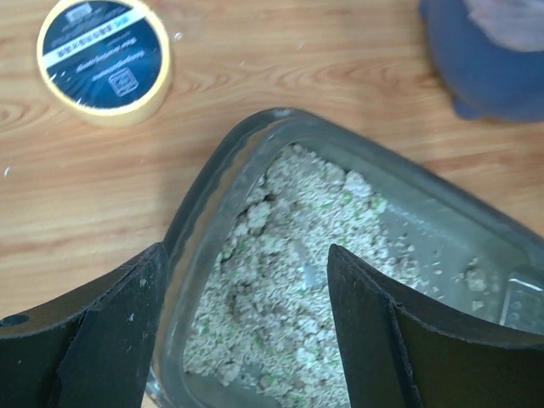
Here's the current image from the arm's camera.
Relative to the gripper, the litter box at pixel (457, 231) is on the right.
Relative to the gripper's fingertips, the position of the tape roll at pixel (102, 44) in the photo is higher.
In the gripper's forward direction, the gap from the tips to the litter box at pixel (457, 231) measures 0.136 meters.
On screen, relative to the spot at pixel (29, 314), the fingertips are higher.
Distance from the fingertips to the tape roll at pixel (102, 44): 0.246 meters.
